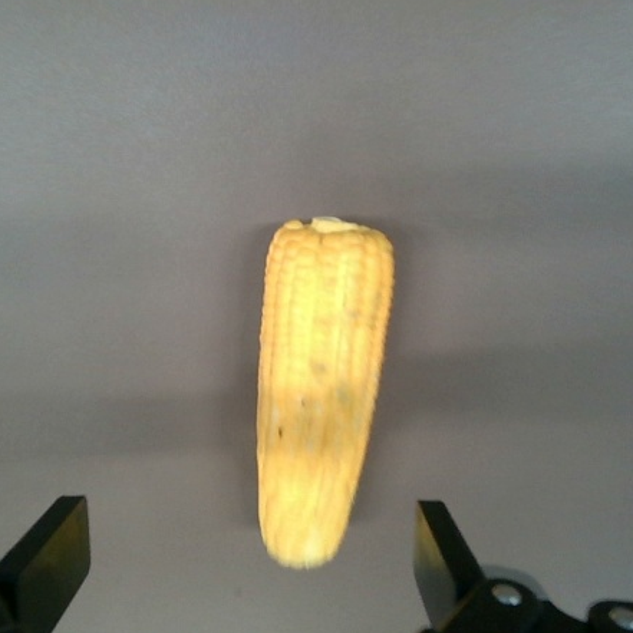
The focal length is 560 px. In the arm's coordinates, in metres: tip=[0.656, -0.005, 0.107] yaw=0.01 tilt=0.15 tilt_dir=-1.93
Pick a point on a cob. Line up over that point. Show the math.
Cob: pixel (319, 388)
Going straight down, the gripper lands at: (273, 419)
Gap right in the picture ~ 0.018 m
Gap up in the picture ~ 0.015 m
Picture right, in the arm's axes = (cos(yaw), sin(yaw)) = (cos(0.01), sin(0.01)) = (1.000, 0.010)
Picture up, in the arm's axes = (-sin(yaw), cos(yaw)) = (-0.010, 1.000)
Move = gap right * picture right + gap up * picture up = 0.018 * (1.000, 0.010) + 0.015 * (-0.010, 1.000) = (0.018, 0.015) m
Goal = tip + move = (0.656, -0.005) + (0.018, 0.015) = (0.674, 0.010) m
Length of the move = sqrt(0.018**2 + 0.015**2) = 0.023 m
Lined up to begin with (within 0.02 m)? 0.023 >= 0.02, so no
